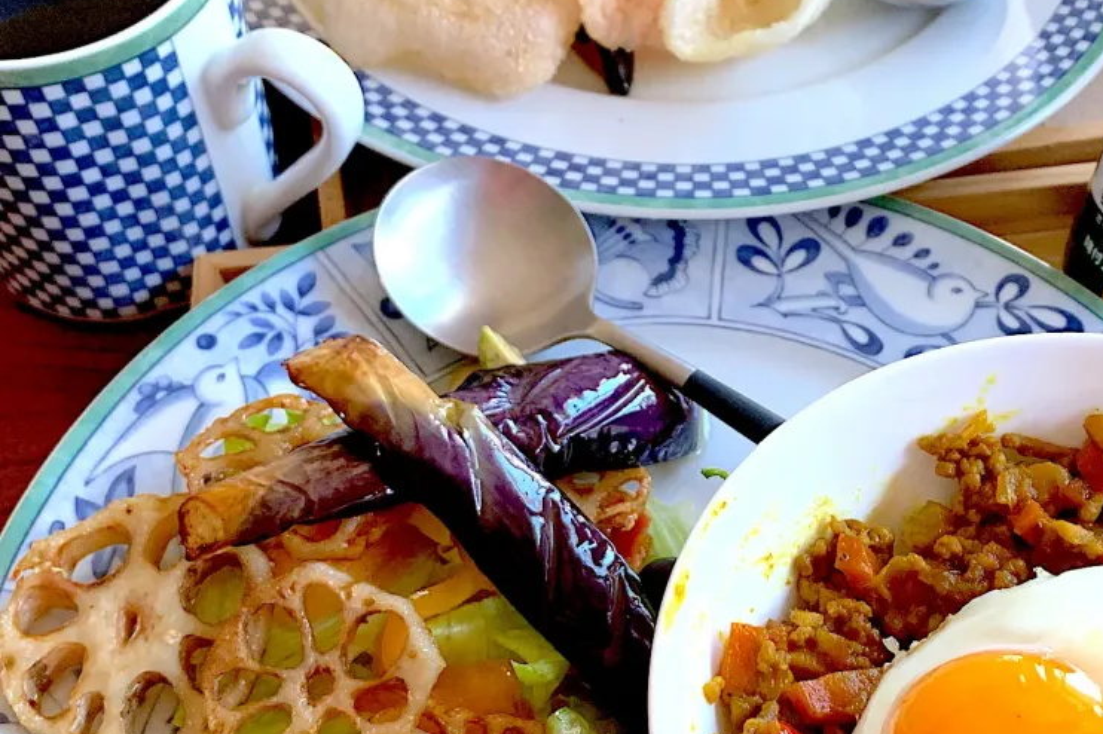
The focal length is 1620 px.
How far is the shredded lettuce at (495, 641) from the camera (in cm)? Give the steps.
Edge pixels: (431, 619), (558, 686)
Real span across the view ≈ 3.5 cm
Apparent span = √((558 - 431)² + (686 - 619)²) = 144 px
Distance = focal length · real span / apparent span = 1620 · 3.5 / 144 = 39.4 cm
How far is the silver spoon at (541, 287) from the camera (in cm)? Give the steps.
Edge pixels: (471, 158), (757, 442)
Real span across the view ≈ 11.1 cm
Apparent span = √((757 - 471)² + (442 - 158)²) = 403 px
Distance = focal length · real span / apparent span = 1620 · 11.1 / 403 = 44.6 cm
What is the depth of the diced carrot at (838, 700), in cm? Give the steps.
Edge pixels: (781, 696), (877, 684)
Real span across the view ≈ 2.1 cm
Apparent span = √((877 - 781)² + (696 - 684)²) = 97 px
Distance = focal length · real span / apparent span = 1620 · 2.1 / 97 = 35.1 cm
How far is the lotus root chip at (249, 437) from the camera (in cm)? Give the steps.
Edge pixels: (177, 470), (325, 404)
Real span across the view ≈ 4.1 cm
Apparent span = √((325 - 177)² + (470 - 404)²) = 162 px
Distance = focal length · real span / apparent span = 1620 · 4.1 / 162 = 41.0 cm
